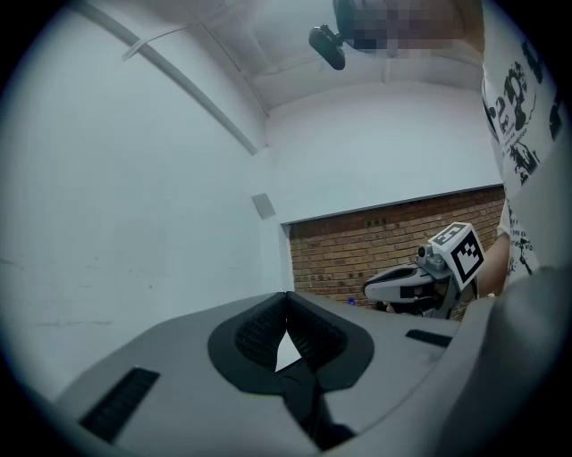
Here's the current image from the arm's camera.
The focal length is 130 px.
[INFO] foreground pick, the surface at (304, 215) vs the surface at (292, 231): surface at (304, 215)
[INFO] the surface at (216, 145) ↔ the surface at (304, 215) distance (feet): 3.2
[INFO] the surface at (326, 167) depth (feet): 4.4
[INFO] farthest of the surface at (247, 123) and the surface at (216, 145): surface at (247, 123)
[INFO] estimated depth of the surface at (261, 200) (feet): 4.1
